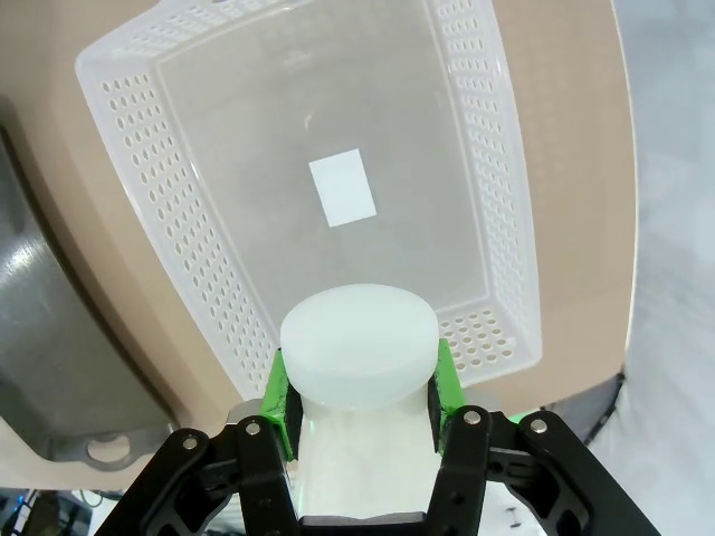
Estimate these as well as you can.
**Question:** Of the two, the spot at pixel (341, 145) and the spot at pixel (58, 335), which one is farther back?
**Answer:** the spot at pixel (58, 335)

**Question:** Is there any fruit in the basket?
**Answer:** No

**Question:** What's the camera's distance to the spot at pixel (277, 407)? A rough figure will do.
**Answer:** 116 millimeters

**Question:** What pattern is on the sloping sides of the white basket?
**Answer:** Rows of small holes

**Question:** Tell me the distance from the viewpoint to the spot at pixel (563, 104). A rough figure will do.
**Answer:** 255 millimeters

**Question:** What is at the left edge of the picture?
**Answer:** A shiny metal tray or pan

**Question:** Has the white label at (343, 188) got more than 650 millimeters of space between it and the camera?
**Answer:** no

